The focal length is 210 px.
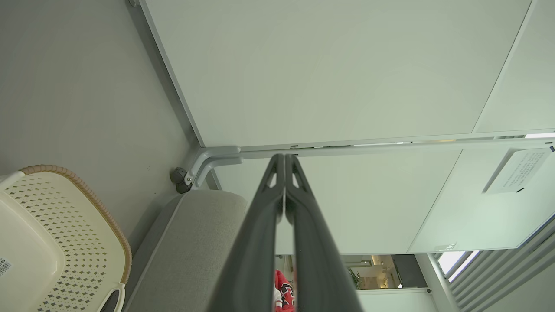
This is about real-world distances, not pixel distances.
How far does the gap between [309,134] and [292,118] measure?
104mm

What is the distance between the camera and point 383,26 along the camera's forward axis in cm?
61.9

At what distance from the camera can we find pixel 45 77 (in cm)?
41.5

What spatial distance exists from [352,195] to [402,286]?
150.61 inches

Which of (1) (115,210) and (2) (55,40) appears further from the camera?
(1) (115,210)

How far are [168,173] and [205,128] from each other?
0.232 meters

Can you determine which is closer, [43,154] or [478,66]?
[43,154]

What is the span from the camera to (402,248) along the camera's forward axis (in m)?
1.425

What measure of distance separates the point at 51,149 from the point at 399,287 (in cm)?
495.3

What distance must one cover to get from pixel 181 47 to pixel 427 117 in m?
0.927

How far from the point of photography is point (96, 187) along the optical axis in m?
0.520

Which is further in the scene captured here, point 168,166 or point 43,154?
point 168,166

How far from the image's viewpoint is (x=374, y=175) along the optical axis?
101.5cm

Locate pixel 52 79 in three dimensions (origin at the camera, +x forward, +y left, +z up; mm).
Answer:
(429, 486, 154)

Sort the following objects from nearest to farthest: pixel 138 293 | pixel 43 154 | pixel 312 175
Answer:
pixel 43 154, pixel 138 293, pixel 312 175

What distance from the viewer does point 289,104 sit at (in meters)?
0.807

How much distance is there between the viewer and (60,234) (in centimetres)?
39.7

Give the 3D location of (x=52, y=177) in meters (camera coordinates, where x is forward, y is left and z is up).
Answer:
(0.311, 0.350, -0.042)

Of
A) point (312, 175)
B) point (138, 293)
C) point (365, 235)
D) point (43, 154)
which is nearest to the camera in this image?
point (43, 154)

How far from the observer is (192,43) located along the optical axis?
2.230ft

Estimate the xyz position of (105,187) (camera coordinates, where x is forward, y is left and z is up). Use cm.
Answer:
(54.7, 45.6, -9.9)

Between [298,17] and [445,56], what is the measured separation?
492 mm

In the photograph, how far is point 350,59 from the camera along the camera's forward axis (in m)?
0.689
